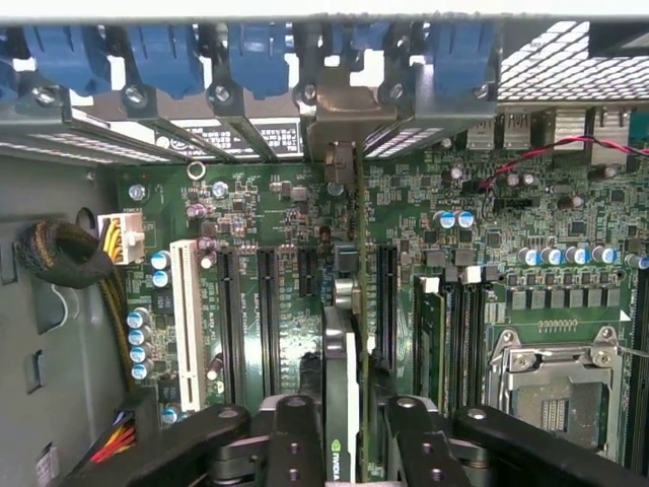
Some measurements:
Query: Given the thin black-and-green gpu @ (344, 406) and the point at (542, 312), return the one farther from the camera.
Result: The point at (542, 312) is deeper.
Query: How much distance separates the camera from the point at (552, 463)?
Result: About 8.1 centimeters.
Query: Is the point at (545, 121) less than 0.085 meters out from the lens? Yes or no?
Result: No.
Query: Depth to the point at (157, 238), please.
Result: About 20.3 centimeters.
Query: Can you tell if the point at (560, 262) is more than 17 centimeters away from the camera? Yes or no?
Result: Yes.
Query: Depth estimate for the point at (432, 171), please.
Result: 20.5 centimeters from the camera.
